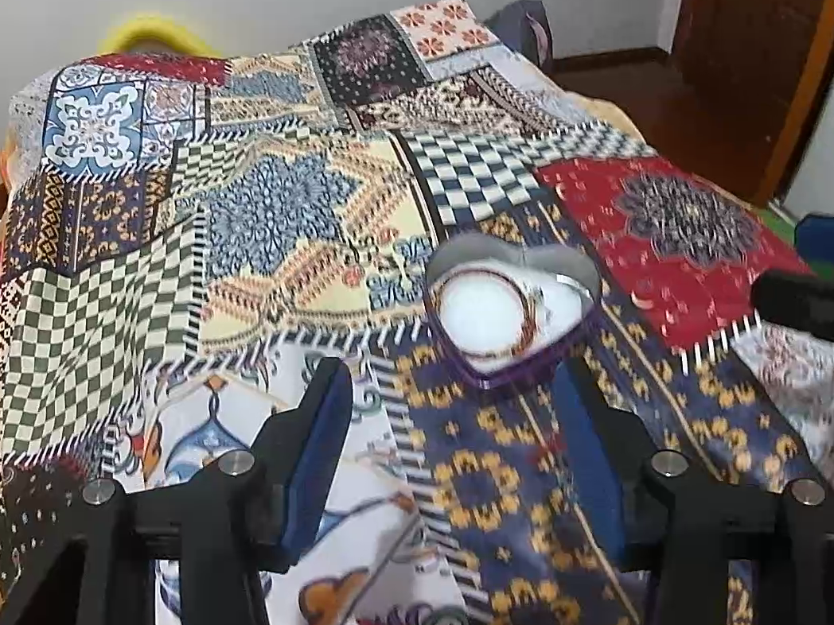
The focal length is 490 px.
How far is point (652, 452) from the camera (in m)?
0.080
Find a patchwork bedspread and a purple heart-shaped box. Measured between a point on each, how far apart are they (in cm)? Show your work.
Patchwork bedspread: pixel (212, 227), depth ≈ 34.1 cm
Purple heart-shaped box: pixel (557, 262), depth ≈ 28.7 cm
Difference in the image plane ≈ 24.7 cm
Depth difference = 34.1 − 28.7 = 5.4 cm
Distance = √(difference in the image plane² + depth difference²) = √(24.7² + 5.4²) = 25.3 cm
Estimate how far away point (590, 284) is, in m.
0.268
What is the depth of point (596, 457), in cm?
8.4
